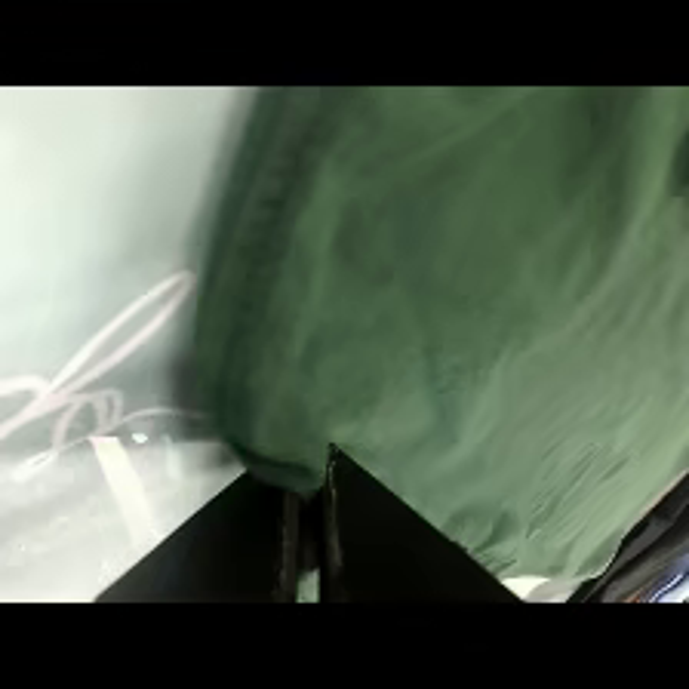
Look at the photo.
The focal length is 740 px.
Operator: What's the distance from my viewpoint to the spot at (50, 216) in centimeters? Round it.
Robot: 10 cm
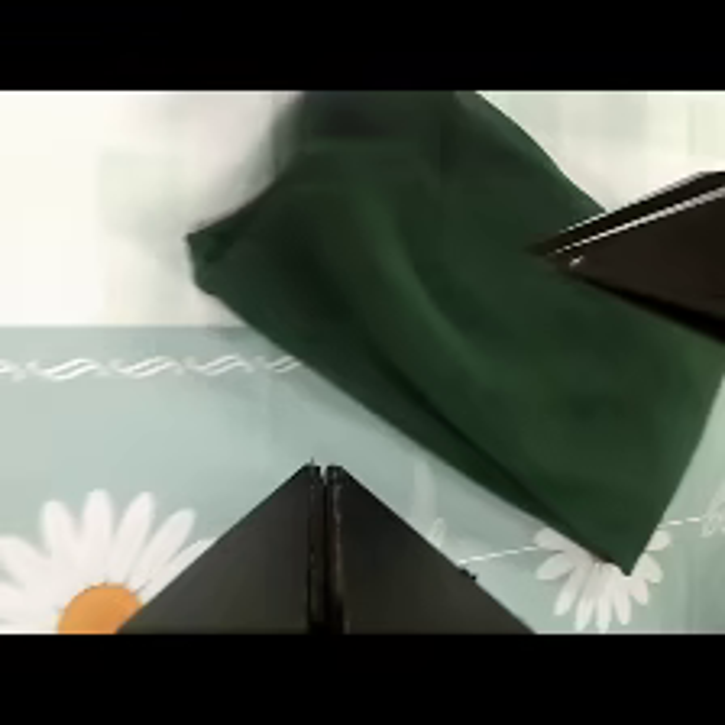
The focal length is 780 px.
Operator: What's the distance from my viewpoint to the spot at (199, 176) in centimeters? Round it.
Robot: 37 cm
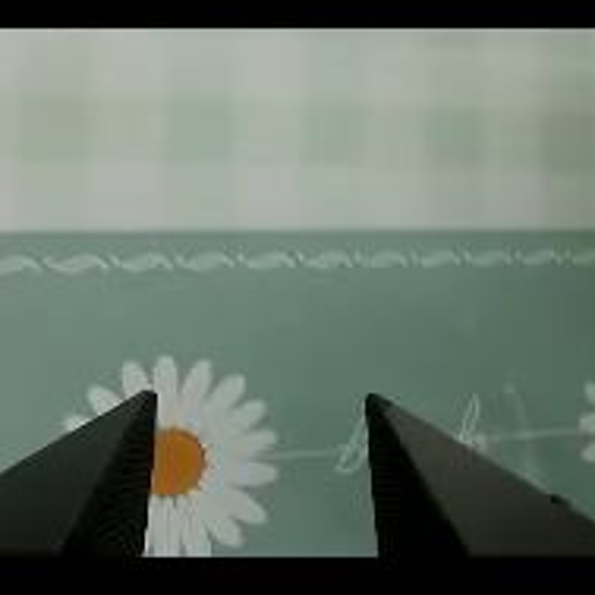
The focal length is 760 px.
Operator: What's the distance from my viewpoint to the spot at (33, 379) in centimeters? Round it.
Robot: 39 cm
